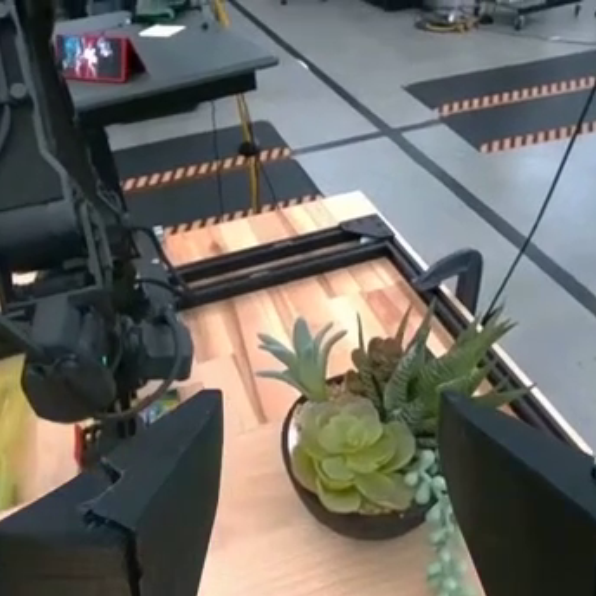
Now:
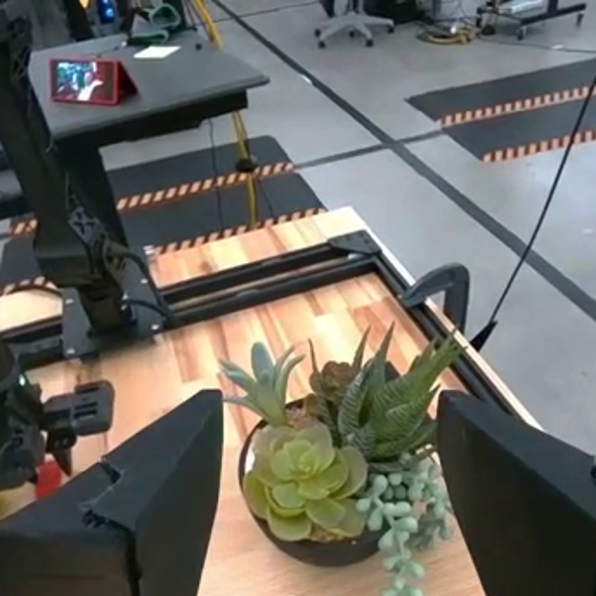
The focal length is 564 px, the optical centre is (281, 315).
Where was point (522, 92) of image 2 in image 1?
[519, 82]
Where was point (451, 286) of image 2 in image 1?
[464, 271]
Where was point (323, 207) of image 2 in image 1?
[320, 194]
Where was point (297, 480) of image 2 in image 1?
[345, 454]
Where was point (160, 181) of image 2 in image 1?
[162, 162]
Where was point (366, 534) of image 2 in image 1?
[413, 507]
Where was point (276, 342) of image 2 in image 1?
[290, 323]
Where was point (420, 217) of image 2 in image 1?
[417, 205]
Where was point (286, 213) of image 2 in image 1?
[285, 199]
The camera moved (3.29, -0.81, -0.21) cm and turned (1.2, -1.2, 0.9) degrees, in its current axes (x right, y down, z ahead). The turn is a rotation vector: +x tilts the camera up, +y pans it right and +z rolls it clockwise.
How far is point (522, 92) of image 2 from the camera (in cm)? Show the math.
In image 1: (519, 82)
Lens distortion: small
Corrected for the turn = (519, 82) rotated by (-1.2, 1.2, -0.9) degrees = (527, 90)
Disparity in x = 527 - 522 = 5 px, too small to triangulate
Depth by eye ~ 358.8 cm
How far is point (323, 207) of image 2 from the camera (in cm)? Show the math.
In image 1: (320, 194)
Lens distortion: small
Corrected for the turn = (320, 194) rotated by (-1.2, 1.2, -0.9) degrees = (330, 205)
Disparity in x = 330 - 323 = 7 px, too small to triangulate
Depth by eye ~ 274.1 cm
